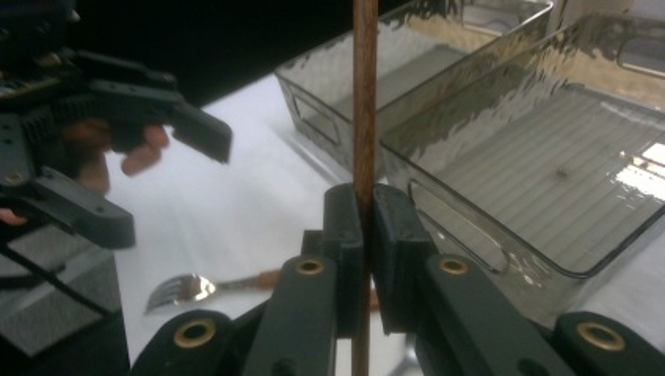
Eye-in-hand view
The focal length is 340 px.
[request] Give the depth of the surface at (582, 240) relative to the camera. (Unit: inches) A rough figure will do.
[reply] about 10 inches
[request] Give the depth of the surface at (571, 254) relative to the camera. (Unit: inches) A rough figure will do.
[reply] about 9 inches
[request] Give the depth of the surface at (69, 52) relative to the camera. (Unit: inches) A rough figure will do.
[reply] about 8 inches
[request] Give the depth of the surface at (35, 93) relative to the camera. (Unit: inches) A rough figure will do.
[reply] about 7 inches
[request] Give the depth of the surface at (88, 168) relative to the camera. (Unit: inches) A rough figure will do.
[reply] about 8 inches
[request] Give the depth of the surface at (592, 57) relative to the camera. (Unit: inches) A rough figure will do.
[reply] about 13 inches
